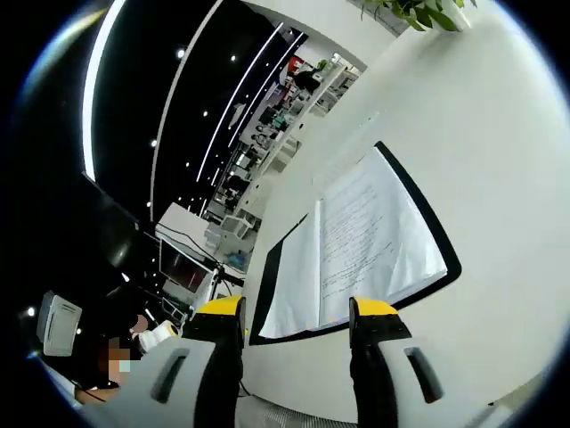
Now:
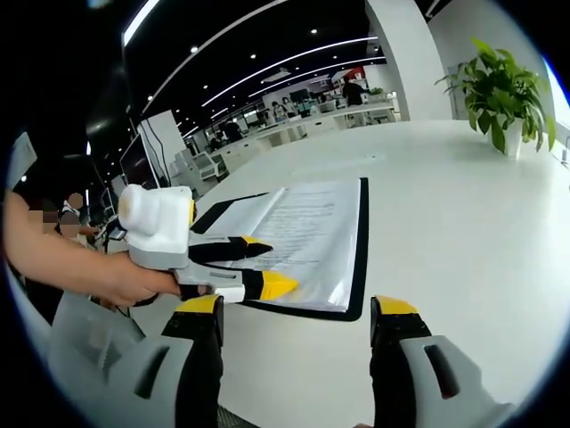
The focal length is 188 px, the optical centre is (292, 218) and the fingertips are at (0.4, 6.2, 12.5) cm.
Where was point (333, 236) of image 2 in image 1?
[391, 212]
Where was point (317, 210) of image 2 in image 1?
[362, 200]
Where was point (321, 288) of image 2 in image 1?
[412, 267]
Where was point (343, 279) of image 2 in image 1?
[428, 245]
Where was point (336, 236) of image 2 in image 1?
[394, 211]
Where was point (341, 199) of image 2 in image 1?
[374, 175]
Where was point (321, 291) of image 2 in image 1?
[413, 269]
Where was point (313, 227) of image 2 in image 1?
[369, 217]
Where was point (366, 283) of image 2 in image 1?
[447, 235]
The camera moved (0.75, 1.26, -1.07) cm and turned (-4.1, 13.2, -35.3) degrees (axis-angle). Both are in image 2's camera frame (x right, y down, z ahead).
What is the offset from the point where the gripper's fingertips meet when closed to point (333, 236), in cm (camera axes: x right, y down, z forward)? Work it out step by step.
Match in image 1: (391, 212)
Lens distortion: small
With the camera's turn undone = (391, 212) rotated by (4.1, -13.2, 35.3) degrees = (334, 241)
Shift in y = 241 - 236 = 5 px, too small to triangulate
Depth by eye ≈ 25.8 cm
Right of the camera = (x - centre x) × depth / focal length = (333 - 292) × 25.8 / 188 = 5.6 cm
Down from the camera = (y - centre y) × depth / focal length = (236 - 218) × 25.8 / 188 = 2.5 cm
Offset = (right, down, depth) - fingertips = (5.6, 2.5, 25.8) - (0.4, 6.2, 12.5) = (5.2, -3.7, 13.3) cm
Between the fingers? no
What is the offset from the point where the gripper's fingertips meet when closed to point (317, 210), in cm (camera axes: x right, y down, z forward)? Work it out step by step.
Match in image 1: (362, 200)
Lens distortion: small
With the camera's turn undone = (362, 200) rotated by (4.1, -13.2, 35.3) degrees = (320, 218)
Shift in y = 218 - 210 = 8 px, too small to triangulate
Depth by eye ≈ 33.2 cm
Right of the camera = (x - centre x) × depth / focal length = (317 - 292) × 33.2 / 188 = 4.4 cm
Down from the camera = (y - centre y) × depth / focal length = (210 - 218) × 33.2 / 188 = -1.4 cm
Offset = (right, down, depth) - fingertips = (4.4, -1.4, 33.2) - (0.4, 6.2, 12.5) = (4.0, -7.6, 20.7) cm
Between the fingers? no
